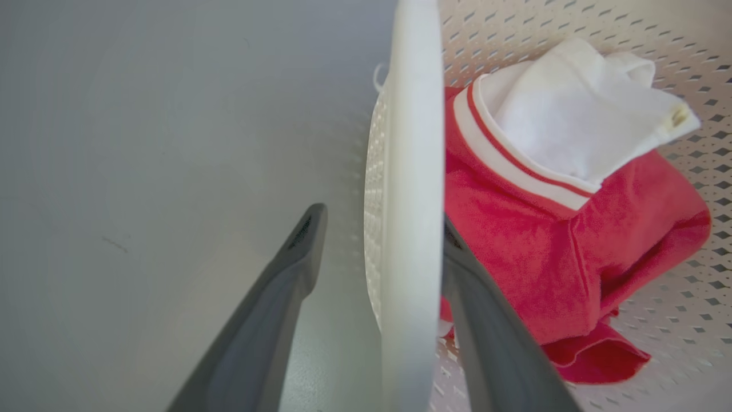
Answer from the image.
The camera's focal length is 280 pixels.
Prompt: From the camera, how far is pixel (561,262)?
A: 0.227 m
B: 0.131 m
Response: B

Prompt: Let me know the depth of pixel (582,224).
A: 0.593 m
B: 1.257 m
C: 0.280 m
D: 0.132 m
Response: D

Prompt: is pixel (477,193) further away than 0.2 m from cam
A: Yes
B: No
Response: B

